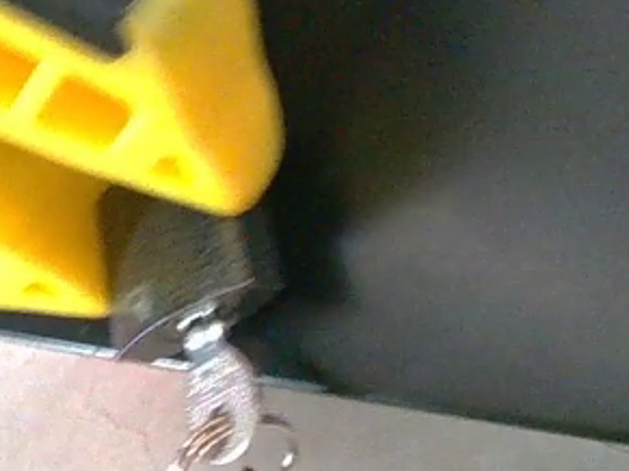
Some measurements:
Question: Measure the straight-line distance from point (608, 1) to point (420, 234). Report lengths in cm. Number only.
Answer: 4.1

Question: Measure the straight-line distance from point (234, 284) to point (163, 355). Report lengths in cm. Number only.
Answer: 2.1

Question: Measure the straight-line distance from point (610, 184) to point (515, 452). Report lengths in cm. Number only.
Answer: 18.3

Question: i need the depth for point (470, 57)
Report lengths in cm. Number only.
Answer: 12.6

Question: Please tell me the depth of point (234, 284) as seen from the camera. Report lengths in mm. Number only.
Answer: 118

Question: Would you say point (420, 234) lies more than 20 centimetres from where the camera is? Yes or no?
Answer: No

